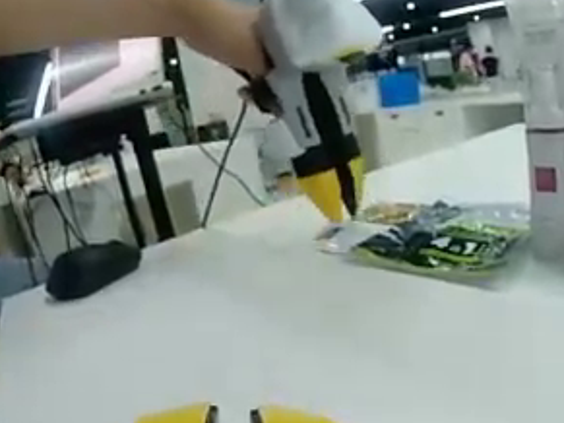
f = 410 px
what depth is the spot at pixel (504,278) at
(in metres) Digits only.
0.219

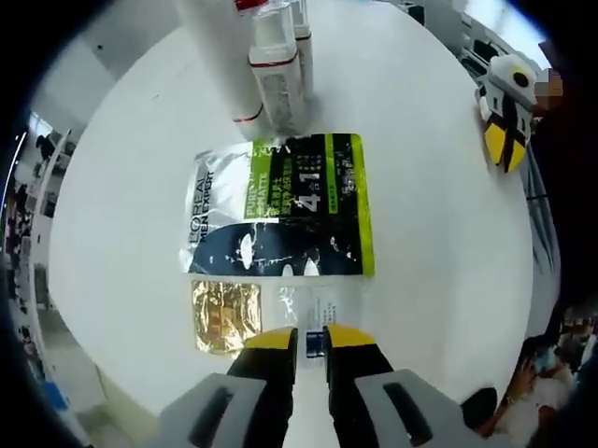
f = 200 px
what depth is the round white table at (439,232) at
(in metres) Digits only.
0.140

